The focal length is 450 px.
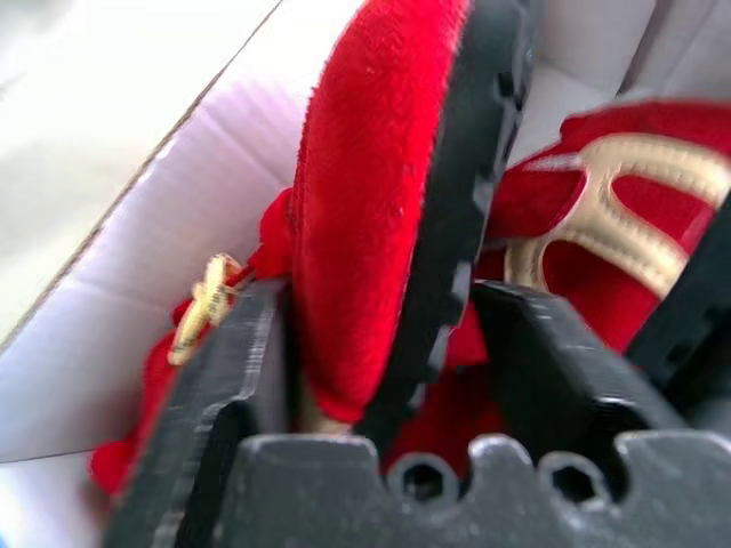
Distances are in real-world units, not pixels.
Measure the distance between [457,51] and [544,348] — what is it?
4.7 cm

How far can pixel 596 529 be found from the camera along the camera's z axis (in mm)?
48

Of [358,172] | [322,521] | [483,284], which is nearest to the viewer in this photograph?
[322,521]

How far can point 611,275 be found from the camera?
3.96 inches

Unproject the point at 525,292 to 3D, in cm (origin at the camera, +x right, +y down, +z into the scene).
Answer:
(3.1, 0.4, 8.3)

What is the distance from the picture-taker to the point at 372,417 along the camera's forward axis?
7.8cm

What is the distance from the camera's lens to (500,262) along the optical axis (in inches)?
4.14

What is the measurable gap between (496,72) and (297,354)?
57mm

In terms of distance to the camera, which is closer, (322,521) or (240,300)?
(322,521)

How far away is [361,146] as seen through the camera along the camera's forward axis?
0.07 meters

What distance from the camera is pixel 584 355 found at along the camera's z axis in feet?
0.22

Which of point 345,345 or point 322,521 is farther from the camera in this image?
point 345,345

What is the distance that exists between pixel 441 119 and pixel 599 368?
43 millimetres

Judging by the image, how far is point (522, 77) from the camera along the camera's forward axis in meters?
0.07

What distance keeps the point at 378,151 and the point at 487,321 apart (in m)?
0.04

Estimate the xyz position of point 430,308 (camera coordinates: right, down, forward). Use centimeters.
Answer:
(1.1, 0.6, 7.2)

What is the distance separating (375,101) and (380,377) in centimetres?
4.3

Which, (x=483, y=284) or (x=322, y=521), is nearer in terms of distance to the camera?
(x=322, y=521)

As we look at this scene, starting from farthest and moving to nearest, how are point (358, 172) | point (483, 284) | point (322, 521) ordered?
point (483, 284)
point (358, 172)
point (322, 521)

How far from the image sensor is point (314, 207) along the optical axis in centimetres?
7.4

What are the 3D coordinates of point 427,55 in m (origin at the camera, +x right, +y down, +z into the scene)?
(0.010, -0.032, 0.066)

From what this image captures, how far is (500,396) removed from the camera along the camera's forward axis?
0.08 metres
